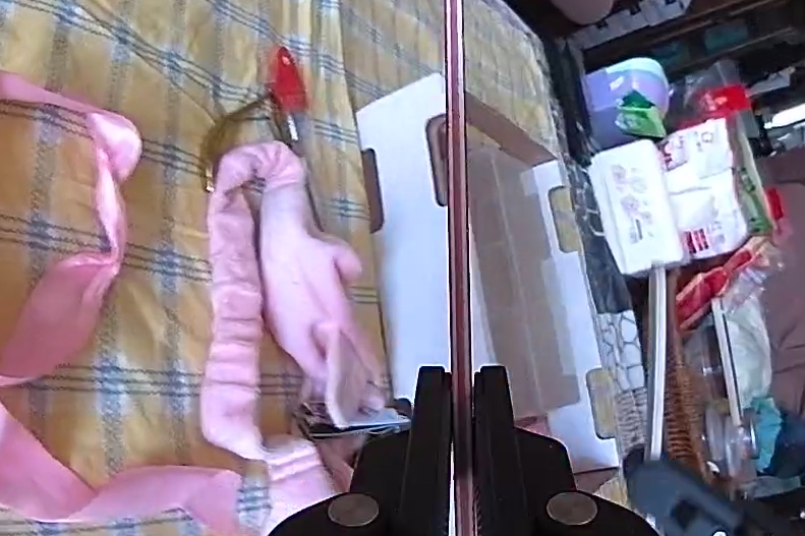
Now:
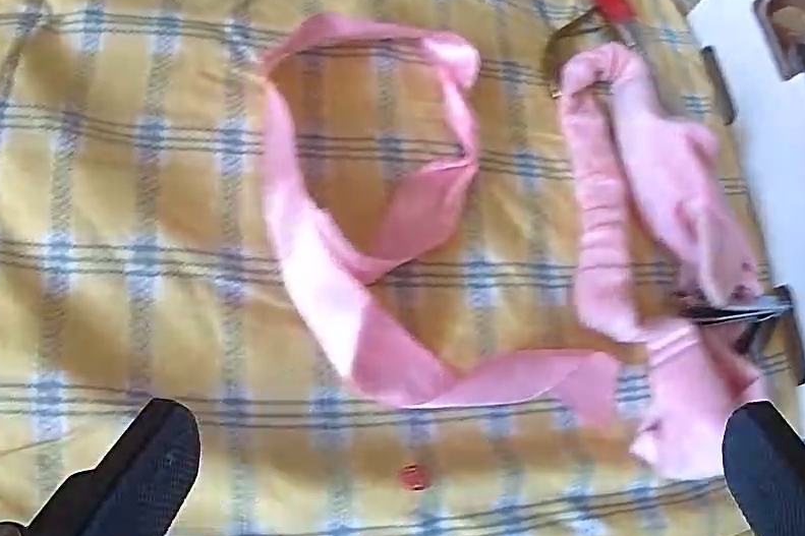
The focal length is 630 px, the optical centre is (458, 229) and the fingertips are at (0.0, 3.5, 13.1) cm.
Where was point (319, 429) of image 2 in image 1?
out of view
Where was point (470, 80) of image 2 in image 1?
[127, 167]
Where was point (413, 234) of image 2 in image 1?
[47, 337]
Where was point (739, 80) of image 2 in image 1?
[392, 192]
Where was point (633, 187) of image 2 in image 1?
[270, 301]
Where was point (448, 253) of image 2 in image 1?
[82, 357]
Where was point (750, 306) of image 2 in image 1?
[369, 421]
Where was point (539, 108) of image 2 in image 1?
[192, 201]
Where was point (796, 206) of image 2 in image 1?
[423, 330]
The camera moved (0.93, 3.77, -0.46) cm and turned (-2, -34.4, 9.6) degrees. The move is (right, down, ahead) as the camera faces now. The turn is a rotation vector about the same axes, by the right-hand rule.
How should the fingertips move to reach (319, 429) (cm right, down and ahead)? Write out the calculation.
Match in image 1: out of view, so can't triangulate
Estimated depth ≈ 18.5 cm
Right of the camera ≈ -4.3 cm
Down from the camera ≈ 6.2 cm
From the fingertips = (right, down, depth) - fingertips = (-4.3, 6.2, 18.5) - (0.0, 3.5, 13.1) = (-4.3, 2.7, 5.4) cm
Would closing now pinch that exact spot? no
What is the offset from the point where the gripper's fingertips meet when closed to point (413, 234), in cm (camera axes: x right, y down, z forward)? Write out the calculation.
Match in image 1: (47, 337)
Lens distortion: too large to triangulate
Estimated depth ≈ 22.2 cm
Right of the camera = (x - centre x) * depth / focal length = (413 - 458) * 22.2 / 630 = -1.6 cm
Down from the camera = (y - centre y) * depth / focal length = (234 - 229) * 22.2 / 630 = 0.2 cm
From the fingertips = (right, down, depth) - fingertips = (-1.6, 0.2, 22.2) - (0.0, 3.5, 13.1) = (-1.6, -3.3, 9.1) cm
Would closing now pinch that exact spot? no
